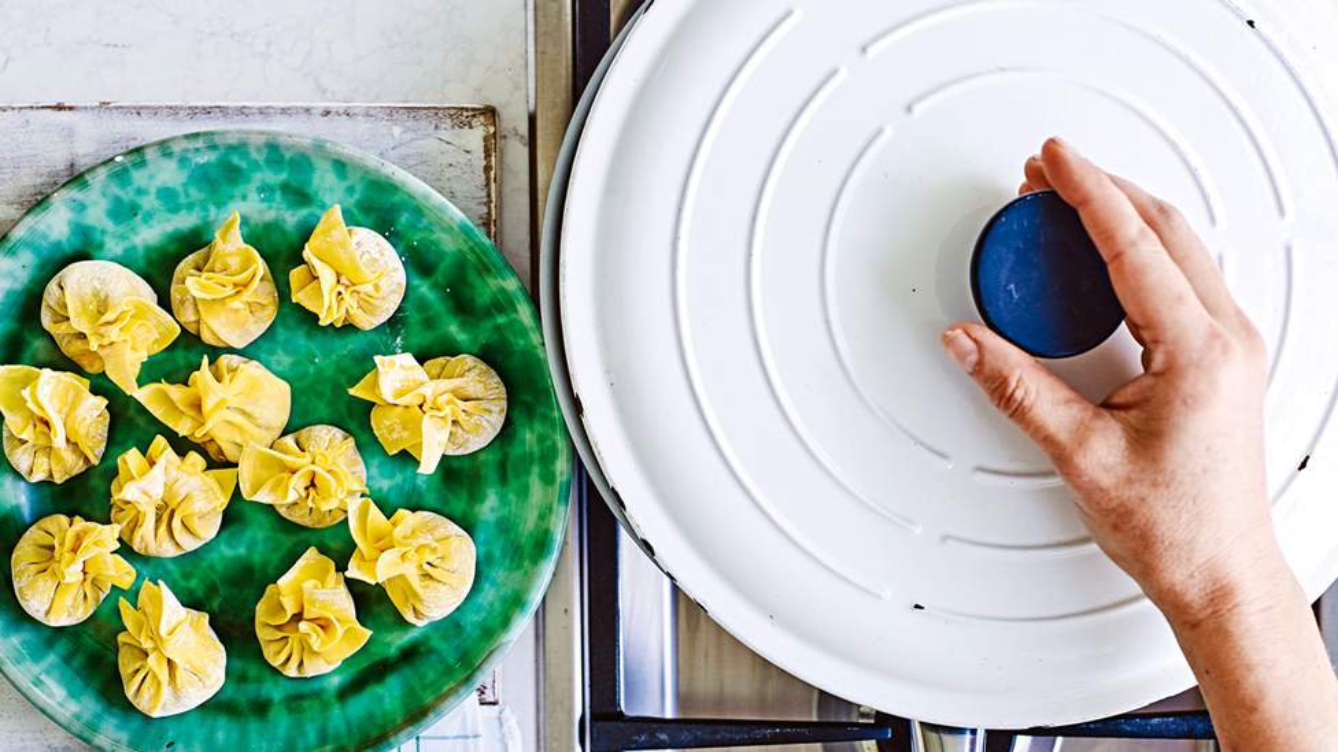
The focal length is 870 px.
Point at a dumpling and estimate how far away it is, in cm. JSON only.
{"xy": [222, 406], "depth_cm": 33.8}
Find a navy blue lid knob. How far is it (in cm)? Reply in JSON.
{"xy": [1043, 278], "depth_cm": 24.8}
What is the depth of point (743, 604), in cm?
27.0
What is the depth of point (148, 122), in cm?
38.0
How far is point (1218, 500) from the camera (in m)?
0.255
